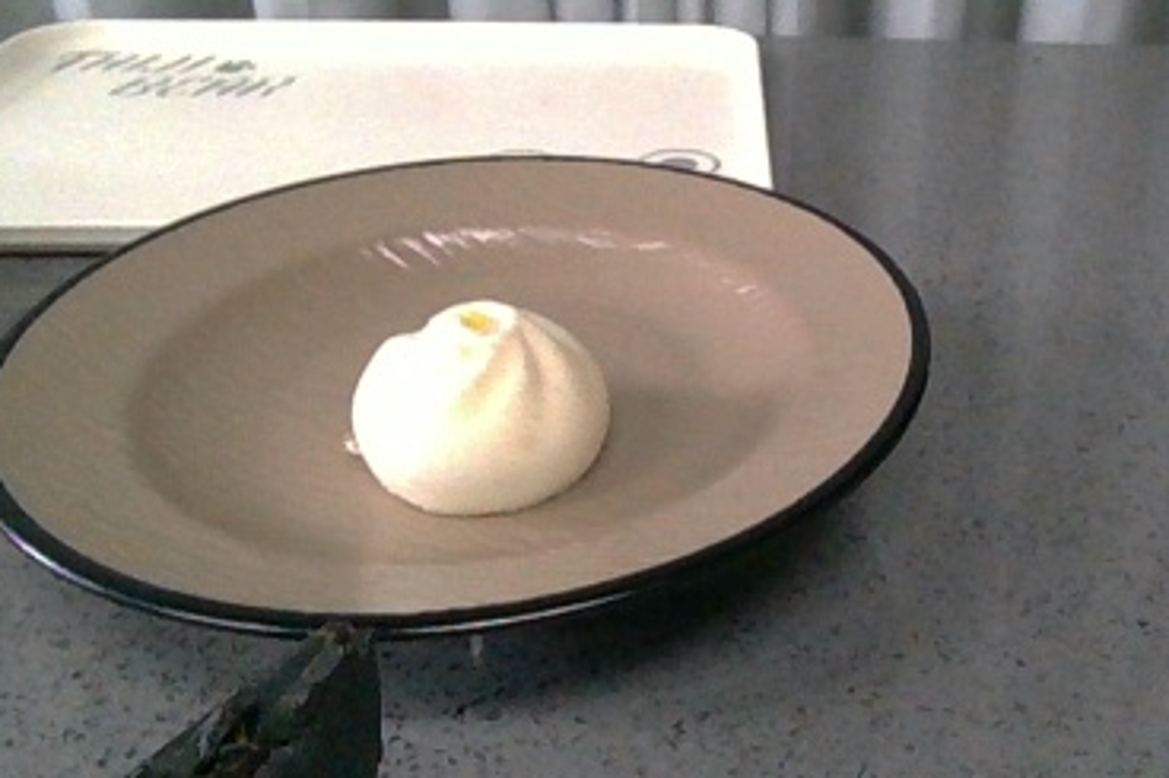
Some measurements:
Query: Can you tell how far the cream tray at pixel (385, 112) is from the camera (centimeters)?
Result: The cream tray at pixel (385, 112) sits 59.3 cm from the camera.
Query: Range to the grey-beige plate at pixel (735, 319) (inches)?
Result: The distance between the lens and the grey-beige plate at pixel (735, 319) is 13.8 in.
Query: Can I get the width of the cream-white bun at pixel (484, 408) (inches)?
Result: The cream-white bun at pixel (484, 408) is approximately 2.3 in in width.
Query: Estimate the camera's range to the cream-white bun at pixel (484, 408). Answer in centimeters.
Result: The cream-white bun at pixel (484, 408) has a depth from the camera of 27.3 cm.
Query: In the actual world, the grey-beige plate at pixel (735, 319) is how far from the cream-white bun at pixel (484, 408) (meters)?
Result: The distance from the grey-beige plate at pixel (735, 319) to the cream-white bun at pixel (484, 408) is 0.097 m.
